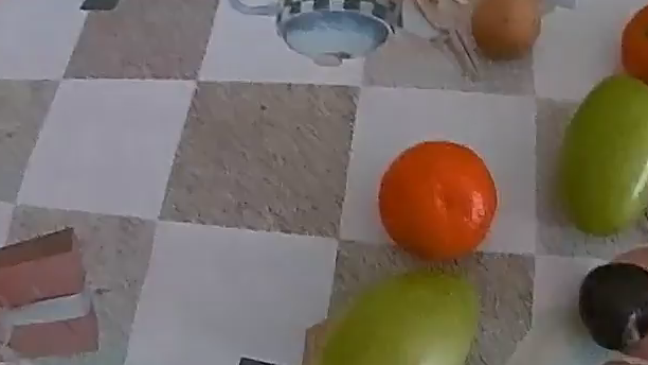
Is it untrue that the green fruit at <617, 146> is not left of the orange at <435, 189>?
no
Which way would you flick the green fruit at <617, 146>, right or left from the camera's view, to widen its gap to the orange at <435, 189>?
right
